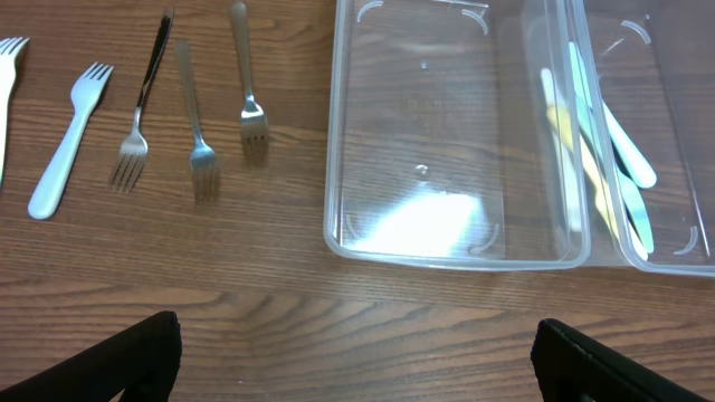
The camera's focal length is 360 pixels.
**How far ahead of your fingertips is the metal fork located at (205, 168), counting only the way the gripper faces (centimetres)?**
24.5 centimetres.

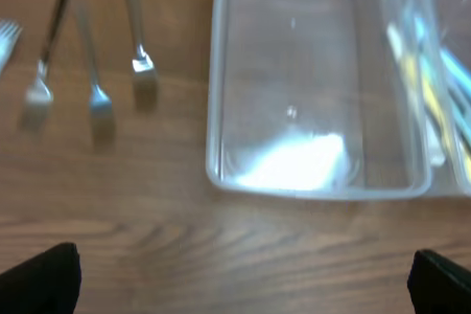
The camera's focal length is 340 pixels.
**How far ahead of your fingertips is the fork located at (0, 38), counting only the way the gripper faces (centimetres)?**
30.5 centimetres.

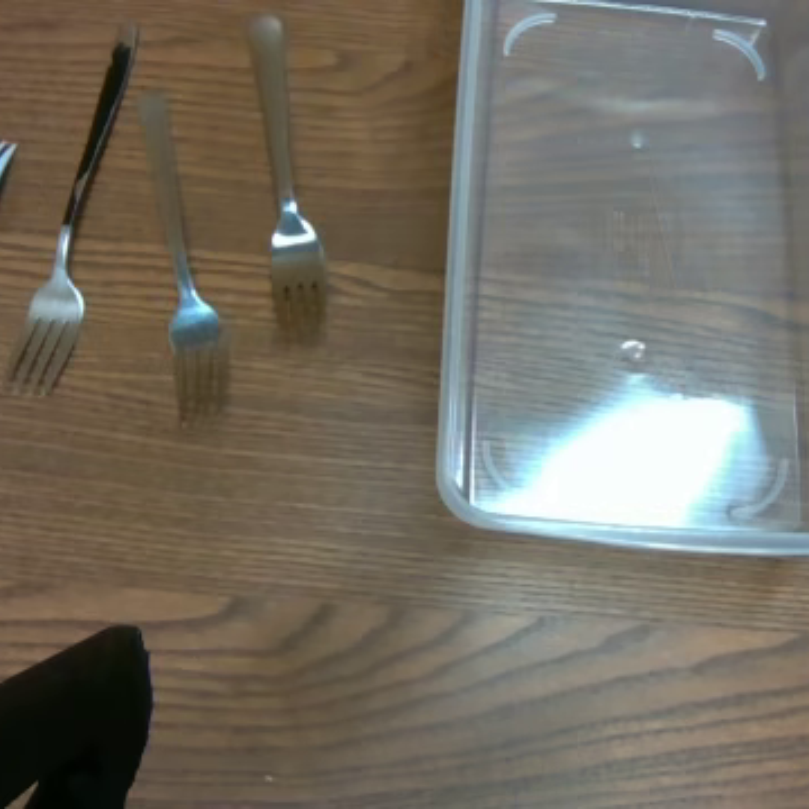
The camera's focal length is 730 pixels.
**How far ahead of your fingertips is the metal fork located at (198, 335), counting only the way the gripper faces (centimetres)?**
24.8 centimetres.

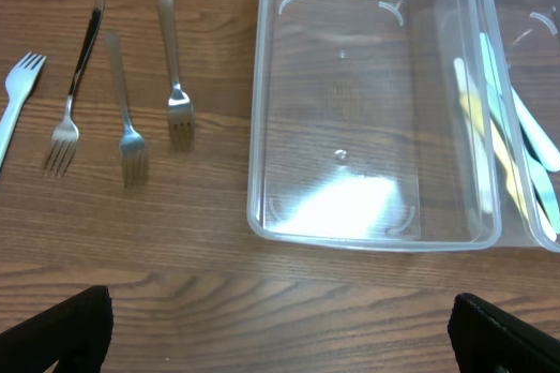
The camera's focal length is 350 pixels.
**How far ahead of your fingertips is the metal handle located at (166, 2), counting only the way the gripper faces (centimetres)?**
36.3 centimetres.

